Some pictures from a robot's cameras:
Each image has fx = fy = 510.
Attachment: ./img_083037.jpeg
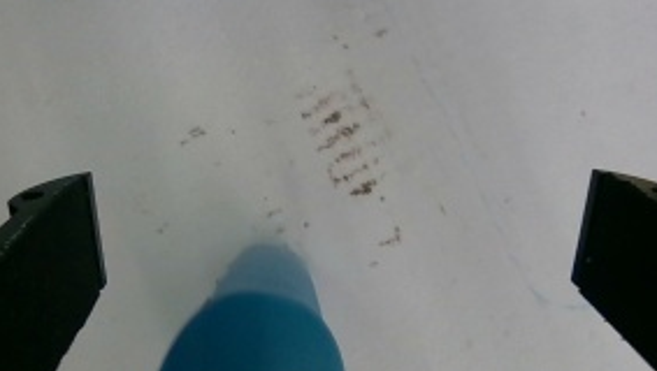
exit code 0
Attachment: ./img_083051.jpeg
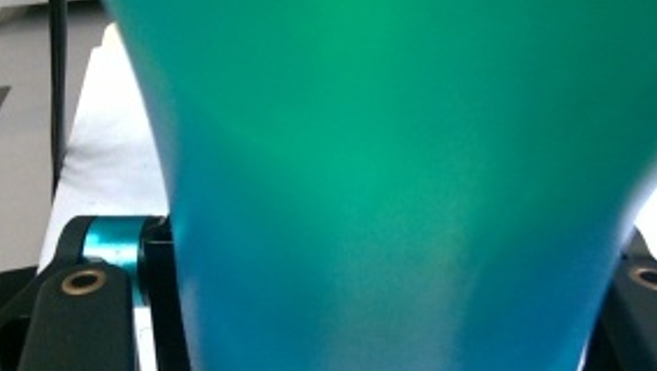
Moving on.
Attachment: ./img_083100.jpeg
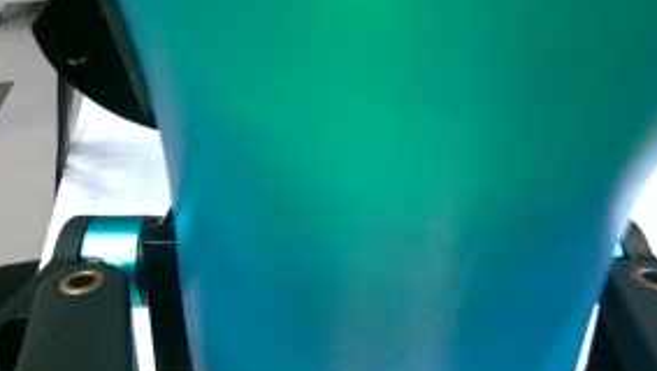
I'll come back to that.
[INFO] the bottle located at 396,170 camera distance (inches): 2
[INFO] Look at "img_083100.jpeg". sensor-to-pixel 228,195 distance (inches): 2
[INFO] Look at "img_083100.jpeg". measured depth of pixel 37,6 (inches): 76
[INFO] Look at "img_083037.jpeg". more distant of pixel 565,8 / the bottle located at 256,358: pixel 565,8
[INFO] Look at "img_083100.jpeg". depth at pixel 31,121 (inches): 55
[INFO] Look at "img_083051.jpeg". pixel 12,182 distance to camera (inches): 49
